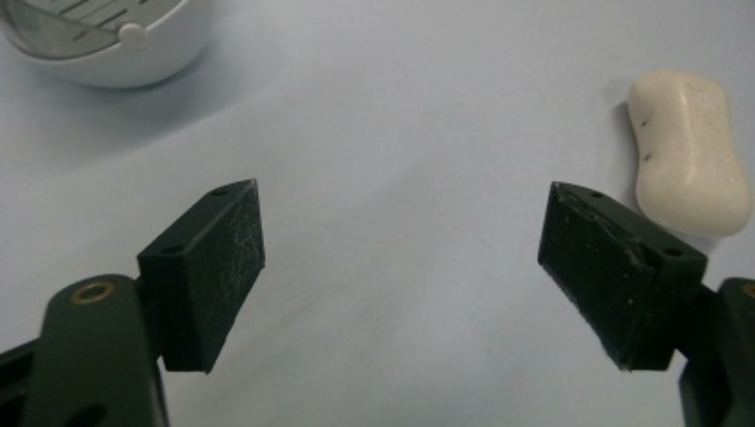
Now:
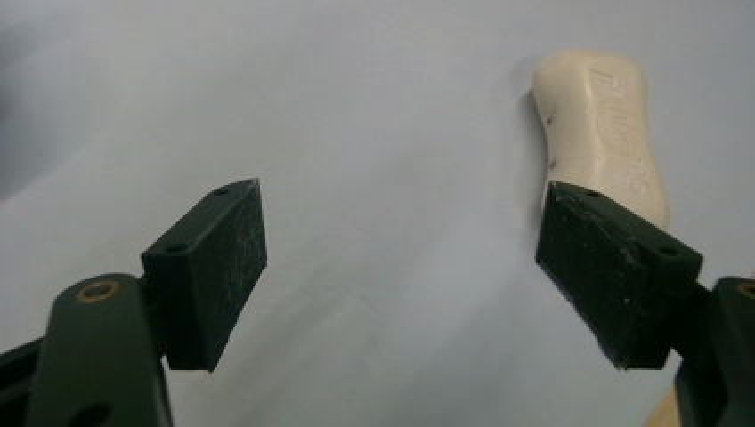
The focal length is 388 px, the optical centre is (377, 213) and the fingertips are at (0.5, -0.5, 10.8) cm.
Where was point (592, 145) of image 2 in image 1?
[687, 140]
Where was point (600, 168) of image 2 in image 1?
[695, 159]
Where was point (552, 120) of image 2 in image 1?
[647, 123]
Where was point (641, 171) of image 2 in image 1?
[730, 166]
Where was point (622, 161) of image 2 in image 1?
[713, 155]
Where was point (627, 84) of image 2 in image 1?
[715, 99]
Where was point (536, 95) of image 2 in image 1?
[631, 104]
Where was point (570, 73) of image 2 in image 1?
[668, 86]
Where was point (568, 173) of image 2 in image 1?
[665, 162]
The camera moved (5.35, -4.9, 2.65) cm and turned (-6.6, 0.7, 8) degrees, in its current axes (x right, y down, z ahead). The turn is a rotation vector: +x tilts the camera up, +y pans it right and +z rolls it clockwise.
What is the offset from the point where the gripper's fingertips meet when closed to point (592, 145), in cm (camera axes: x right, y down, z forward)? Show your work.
Match in image 1: (687, 140)
Lens distortion: small
Corrected for the turn = (687, 140) rotated by (6.6, -0.7, -8) degrees = (673, 50)
Disparity in y = 50 - 145 = -95 px
Pixels from centre = 50 - 213 = -163 px
Depth = (focal length · move down - pixels from centre · move ahead) / disparity = (388 · (-4.9) - (-163) · 2.65) / (-95) = (-1901.2 - (-431.95)) / (-95) = -1469.25 / (-95) = 15.5 cm
Right of the camera = (x - centre x) · depth / focal length = (592 - 377) · 15.5 / 388 = 8.6 cm
Down from the camera = (y - centre y) · depth / focal length = (145 - 213) · 15.5 / 388 = -2.7 cm
From the fingertips = (right, down, depth) - fingertips = (8.6, -2.7, 15.5) - (0.5, -0.5, 10.8) = (8.1, -2.2, 4.7) cm
Is that point where the fingertips would close? no
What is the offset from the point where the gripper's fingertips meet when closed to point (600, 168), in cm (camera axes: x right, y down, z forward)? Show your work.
Match in image 1: (695, 159)
Lens distortion: small
Corrected for the turn = (695, 159) rotated by (6.6, -0.7, -8) degrees = (683, 69)
Disparity in y = 69 - 168 = -99 px
Pixels from centre = 69 - 213 = -144 px
Depth = (focal length · move down - pixels from centre · move ahead) / disparity = (388 · (-4.9) - (-144) · 2.65) / (-99) = (-1901.2 - (-381.6)) / (-99) = -1519.6 / (-99) = 15.3 cm
Right of the camera = (x - centre x) · depth / focal length = (600 - 377) · 15.3 / 388 = 8.8 cm
Down from the camera = (y - centre y) · depth / focal length = (168 - 213) · 15.3 / 388 = -1.8 cm
From the fingertips = (right, down, depth) - fingertips = (8.8, -1.8, 15.3) - (0.5, -0.5, 10.8) = (8.3, -1.3, 4.5) cm
Is that point where the fingertips would close? no
